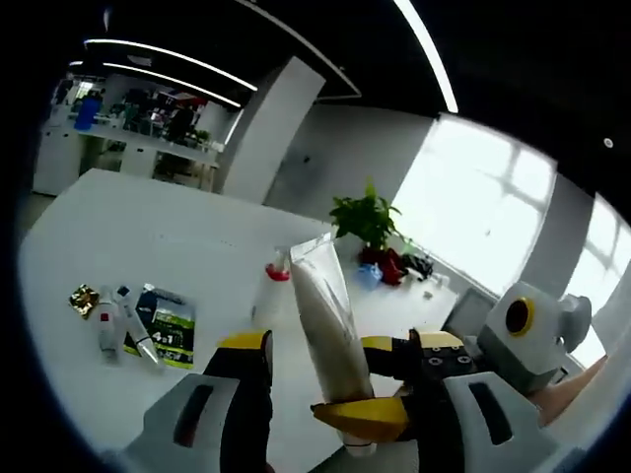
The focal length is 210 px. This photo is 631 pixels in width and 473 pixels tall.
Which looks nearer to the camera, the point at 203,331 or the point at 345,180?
the point at 203,331

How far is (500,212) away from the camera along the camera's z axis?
166.7cm

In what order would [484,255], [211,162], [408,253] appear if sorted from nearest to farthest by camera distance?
[408,253], [484,255], [211,162]

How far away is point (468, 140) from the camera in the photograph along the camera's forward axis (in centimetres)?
186.6

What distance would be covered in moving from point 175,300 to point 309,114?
3941 millimetres

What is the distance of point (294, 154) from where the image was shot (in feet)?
11.009

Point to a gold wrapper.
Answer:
[82,299]

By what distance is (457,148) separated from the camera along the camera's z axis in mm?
1952

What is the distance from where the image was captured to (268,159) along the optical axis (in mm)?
2627

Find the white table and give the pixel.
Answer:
[148, 236]

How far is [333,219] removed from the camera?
2.795 meters

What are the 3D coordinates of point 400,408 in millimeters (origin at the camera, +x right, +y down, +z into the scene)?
(34, 88, 80)

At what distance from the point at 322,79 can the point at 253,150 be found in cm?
144.0

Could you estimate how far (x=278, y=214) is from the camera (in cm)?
121.8

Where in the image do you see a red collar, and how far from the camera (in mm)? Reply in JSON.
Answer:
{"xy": [278, 277], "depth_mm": 330}

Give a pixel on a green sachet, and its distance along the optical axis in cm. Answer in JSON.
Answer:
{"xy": [168, 330], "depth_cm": 22.5}

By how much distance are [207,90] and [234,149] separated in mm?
3431

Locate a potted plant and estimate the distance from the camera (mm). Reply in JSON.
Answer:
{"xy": [363, 217], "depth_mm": 1000}

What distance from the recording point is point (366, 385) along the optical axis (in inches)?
3.58

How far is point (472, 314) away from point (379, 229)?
893mm

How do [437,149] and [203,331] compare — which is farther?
[437,149]

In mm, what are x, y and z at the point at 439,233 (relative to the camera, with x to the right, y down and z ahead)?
(1120, -102, 2079)
